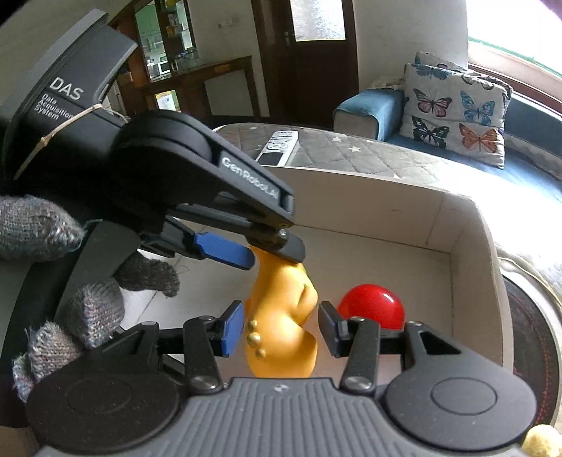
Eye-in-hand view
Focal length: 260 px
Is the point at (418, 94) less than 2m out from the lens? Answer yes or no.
Yes.

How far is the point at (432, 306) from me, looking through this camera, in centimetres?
About 18cm.

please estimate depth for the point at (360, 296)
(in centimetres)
About 16cm.

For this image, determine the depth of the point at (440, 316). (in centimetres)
About 17cm.

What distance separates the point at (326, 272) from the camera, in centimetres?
About 22cm.

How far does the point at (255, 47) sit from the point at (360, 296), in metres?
About 2.49m.

